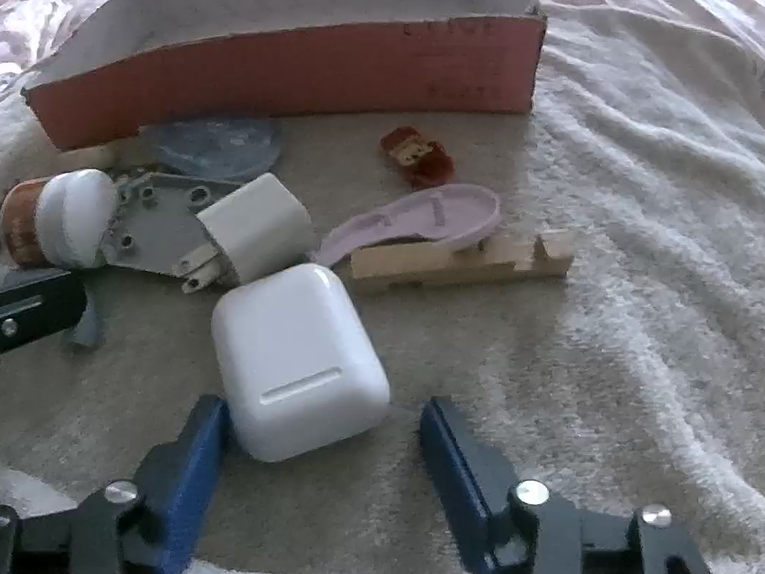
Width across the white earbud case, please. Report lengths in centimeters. 4.2
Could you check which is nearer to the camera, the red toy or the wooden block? wooden block
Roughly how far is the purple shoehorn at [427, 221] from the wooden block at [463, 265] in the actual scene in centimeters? 2.5
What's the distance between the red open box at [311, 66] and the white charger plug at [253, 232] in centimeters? 8.7
